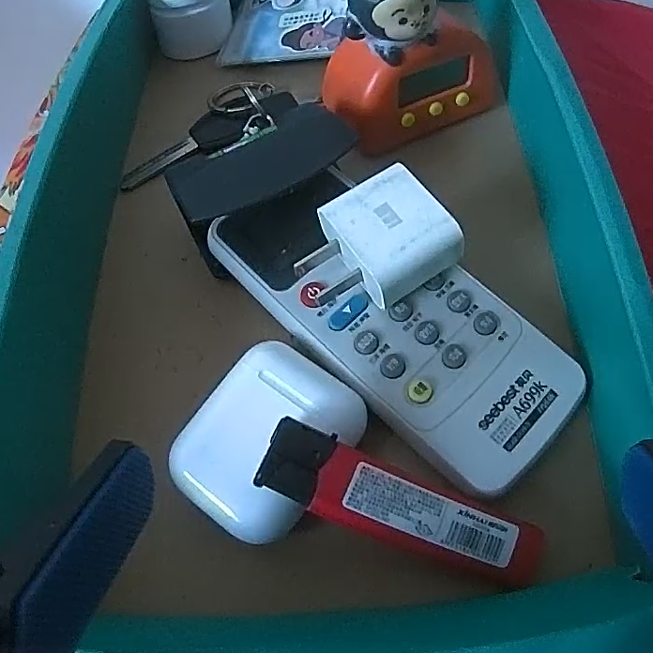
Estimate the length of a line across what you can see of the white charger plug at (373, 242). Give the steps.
Real size: about 3.4 cm
Endpoints: (342, 194), (406, 294)
Size in pixels = sqrt((406 - 342)^2 + (294 - 194)^2) = 119 px
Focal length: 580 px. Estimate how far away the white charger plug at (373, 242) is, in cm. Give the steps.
Distance = focal length * real size / size in pixels = 580 * 3.4 / 119 = 16.6 cm
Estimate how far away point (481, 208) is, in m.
0.207
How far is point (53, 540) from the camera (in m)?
0.071
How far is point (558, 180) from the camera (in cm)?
18.1
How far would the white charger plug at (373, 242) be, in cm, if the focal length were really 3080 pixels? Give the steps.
Distance = focal length * real size / size in pixels = 3080 * 3.4 / 119 = 88.0 cm
